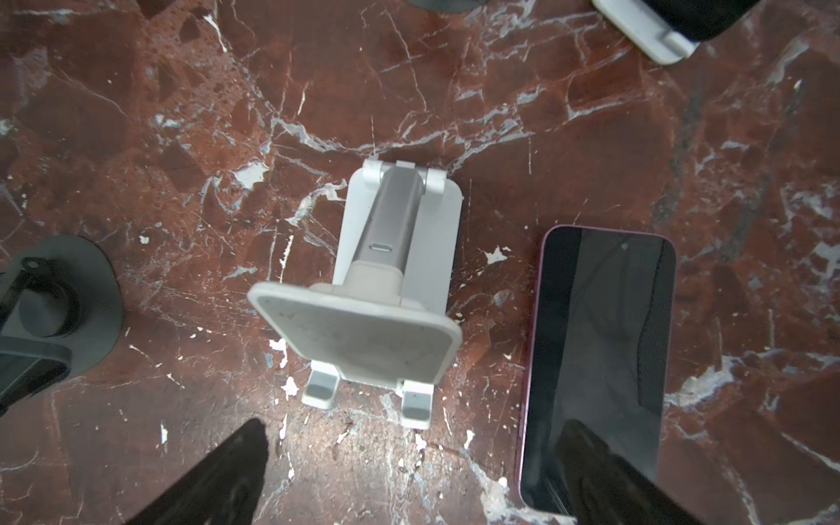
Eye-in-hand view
hey, in this photo is the pink phone seen at (600, 363) on the left or right side of the white stand seen at (363, 327)?
[a] right
[b] left
[a] right

Along the camera's depth axis, is the white stand seen at (363, 327) closer or farther than the pink phone seen at (600, 363)?
[a] farther
[b] closer
[b] closer

